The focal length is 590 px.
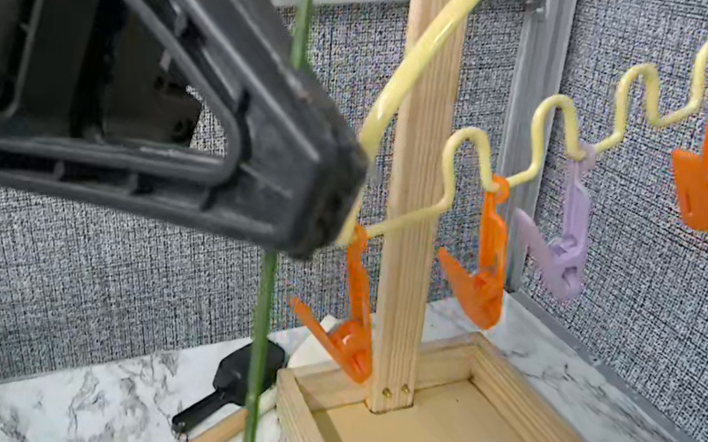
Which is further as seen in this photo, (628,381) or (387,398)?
(628,381)

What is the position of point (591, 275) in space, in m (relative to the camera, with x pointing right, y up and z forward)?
(0.279, -0.059, 0.791)

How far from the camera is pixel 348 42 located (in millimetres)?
701

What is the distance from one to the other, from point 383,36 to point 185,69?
646 mm

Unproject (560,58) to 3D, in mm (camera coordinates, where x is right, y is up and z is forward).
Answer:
(242, 188, 771)

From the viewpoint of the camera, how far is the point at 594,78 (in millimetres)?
750

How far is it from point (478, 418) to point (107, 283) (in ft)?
1.47

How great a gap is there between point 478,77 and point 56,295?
0.58 m

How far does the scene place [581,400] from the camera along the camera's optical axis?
71.1 cm

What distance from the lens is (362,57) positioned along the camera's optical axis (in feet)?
2.35

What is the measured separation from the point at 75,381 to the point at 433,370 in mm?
402

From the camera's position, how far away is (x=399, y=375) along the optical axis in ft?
2.06

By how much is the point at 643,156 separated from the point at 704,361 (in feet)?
0.67

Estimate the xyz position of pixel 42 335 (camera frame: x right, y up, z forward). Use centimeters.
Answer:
(-38.7, -13.2, 68.4)

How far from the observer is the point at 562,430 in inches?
23.41

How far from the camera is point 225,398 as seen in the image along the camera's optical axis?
24.52 inches

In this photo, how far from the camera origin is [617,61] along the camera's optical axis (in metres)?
0.72

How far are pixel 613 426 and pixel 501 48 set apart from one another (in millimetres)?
416

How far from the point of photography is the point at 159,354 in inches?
27.00
